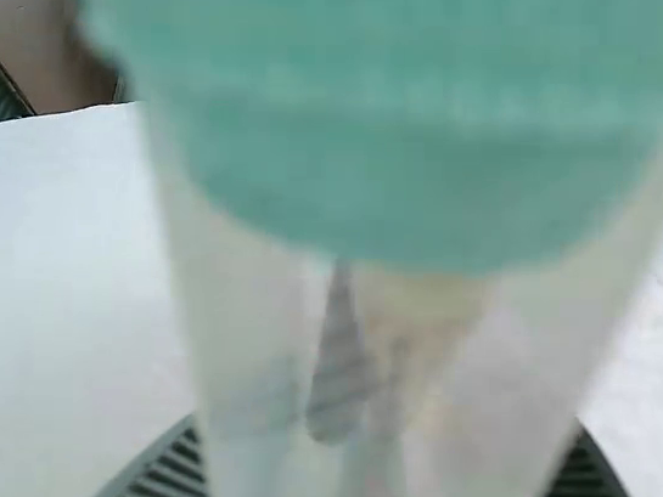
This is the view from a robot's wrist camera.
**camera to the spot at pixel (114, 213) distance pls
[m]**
0.361

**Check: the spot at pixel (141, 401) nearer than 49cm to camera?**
yep

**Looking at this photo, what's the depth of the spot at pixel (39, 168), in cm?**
41.3

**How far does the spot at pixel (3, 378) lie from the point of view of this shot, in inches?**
11.1

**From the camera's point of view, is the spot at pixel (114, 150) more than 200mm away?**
yep

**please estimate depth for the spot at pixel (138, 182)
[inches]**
14.9

